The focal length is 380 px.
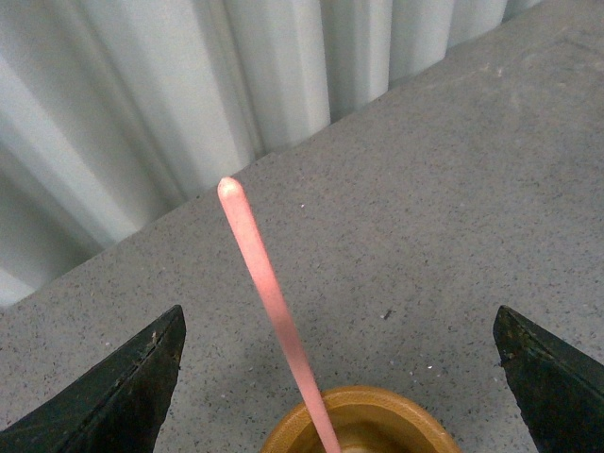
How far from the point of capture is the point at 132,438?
7.5 centimetres

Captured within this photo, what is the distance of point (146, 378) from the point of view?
0.258ft

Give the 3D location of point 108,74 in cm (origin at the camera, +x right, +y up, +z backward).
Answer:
(-18.8, 15.1, -35.9)

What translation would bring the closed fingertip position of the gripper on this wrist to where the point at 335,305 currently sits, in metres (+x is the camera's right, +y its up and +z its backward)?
(0.020, -0.040, -0.214)

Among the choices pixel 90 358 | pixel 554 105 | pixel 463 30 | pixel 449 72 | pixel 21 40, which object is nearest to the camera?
pixel 21 40

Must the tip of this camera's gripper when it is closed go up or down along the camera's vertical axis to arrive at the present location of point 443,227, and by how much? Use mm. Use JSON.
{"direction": "up", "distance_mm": 25}

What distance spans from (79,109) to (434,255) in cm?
33.0

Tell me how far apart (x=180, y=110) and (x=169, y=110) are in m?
0.013

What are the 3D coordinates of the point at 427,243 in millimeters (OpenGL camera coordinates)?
(113, -11, -342)

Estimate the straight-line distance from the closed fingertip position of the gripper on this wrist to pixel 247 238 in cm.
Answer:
3.4

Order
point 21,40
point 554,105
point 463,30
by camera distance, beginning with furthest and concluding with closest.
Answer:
point 463,30, point 554,105, point 21,40

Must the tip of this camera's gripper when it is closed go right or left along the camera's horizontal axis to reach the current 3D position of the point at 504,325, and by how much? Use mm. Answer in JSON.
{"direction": "right", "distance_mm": 44}

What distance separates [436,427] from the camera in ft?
0.462

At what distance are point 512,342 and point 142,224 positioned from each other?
0.386 metres

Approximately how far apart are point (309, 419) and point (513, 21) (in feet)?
2.180

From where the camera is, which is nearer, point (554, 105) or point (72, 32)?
point (72, 32)

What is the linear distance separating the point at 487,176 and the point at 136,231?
0.372m

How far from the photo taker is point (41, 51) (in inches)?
10.84

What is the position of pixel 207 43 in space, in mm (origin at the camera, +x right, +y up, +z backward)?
(-85, 167, -334)

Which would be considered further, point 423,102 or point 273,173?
point 423,102

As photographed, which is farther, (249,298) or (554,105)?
(554,105)

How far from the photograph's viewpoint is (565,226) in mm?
335

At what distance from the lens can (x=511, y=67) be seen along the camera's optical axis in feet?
1.634

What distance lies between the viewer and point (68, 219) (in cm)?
39.1

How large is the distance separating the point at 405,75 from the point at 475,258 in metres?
0.325

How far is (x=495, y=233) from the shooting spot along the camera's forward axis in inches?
13.36

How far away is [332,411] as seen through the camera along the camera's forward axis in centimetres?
15.4
